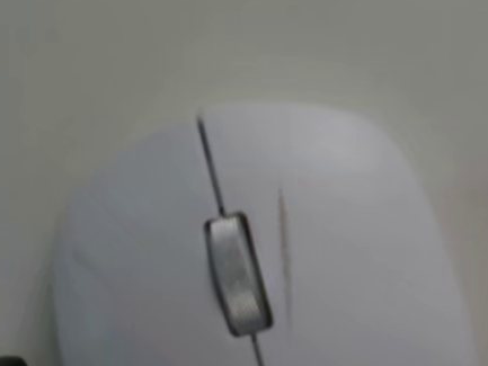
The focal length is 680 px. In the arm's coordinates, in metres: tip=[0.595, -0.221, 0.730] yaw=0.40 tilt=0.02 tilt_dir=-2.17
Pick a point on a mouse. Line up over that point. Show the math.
Mouse: at (263, 282)
Spot straight below the gripper: (321, 347)
Error right in the image ~ -0.009 m
Error up in the image ~ 0.023 m
Image right, in the arm's axes = (cos(yaw), sin(yaw)) = (cos(0.40), sin(0.40)) = (0.921, 0.389)
Image up, in the arm's axes = (-sin(yaw), cos(yaw)) = (-0.389, 0.921)
Move = error right * image right + error up * image up = -0.009 * (0.921, 0.389) + 0.023 * (-0.389, 0.921) = (-0.017, 0.018) m
New position = tip + move = (0.595, -0.221) + (-0.017, 0.018) = (0.578, -0.203) m
Length of the move = sqrt((-0.017)**2 + 0.018**2) = 0.025 m
Lined up already (within 0.02 m)? 0.025 >= 0.02, so no
